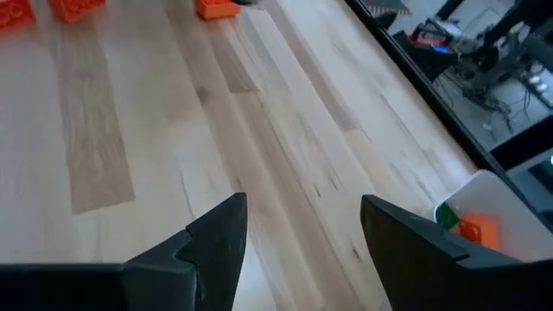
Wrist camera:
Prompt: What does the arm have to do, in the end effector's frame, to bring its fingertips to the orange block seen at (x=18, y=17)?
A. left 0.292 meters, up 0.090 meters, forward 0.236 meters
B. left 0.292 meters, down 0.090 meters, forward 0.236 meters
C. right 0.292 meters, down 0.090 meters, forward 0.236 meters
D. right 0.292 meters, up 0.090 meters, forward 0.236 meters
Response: A

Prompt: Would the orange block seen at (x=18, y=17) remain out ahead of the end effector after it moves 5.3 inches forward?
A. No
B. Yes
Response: B

